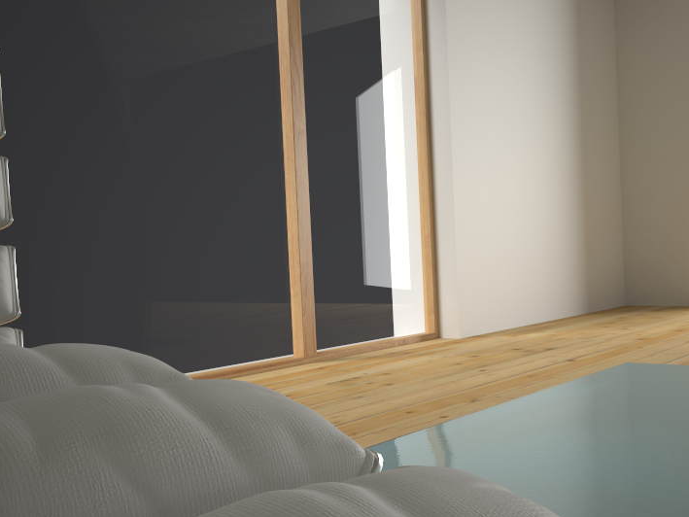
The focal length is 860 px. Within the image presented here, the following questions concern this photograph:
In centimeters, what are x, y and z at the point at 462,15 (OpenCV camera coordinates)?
(61, -127, 450)

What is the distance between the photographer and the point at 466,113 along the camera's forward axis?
4.50 m

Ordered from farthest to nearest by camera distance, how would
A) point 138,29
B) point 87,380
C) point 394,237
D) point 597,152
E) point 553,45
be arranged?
point 597,152 → point 553,45 → point 394,237 → point 138,29 → point 87,380

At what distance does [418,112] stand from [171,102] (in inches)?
61.8

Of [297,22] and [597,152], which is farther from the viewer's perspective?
[597,152]

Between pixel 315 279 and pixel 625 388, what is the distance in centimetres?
154

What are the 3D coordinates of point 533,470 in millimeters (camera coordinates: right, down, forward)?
(399, 450, 1799)

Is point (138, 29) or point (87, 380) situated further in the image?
point (138, 29)

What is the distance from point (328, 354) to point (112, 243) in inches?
46.6

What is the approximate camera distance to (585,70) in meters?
5.59

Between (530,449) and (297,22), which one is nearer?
(530,449)

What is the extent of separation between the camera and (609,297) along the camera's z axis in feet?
19.0

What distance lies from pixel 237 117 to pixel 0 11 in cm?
100

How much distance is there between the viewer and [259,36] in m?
3.61

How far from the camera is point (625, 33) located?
5.91m

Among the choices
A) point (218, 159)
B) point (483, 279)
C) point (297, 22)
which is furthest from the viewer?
point (483, 279)

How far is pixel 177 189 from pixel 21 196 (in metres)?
0.62

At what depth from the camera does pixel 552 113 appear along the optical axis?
5.23 meters

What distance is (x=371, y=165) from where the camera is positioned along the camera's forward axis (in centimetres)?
414

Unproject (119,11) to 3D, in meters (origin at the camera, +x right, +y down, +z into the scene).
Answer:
(-0.79, -0.87, 3.10)

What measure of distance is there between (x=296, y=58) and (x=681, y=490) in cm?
264

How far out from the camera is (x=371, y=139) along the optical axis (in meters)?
4.14

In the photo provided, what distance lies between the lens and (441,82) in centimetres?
442
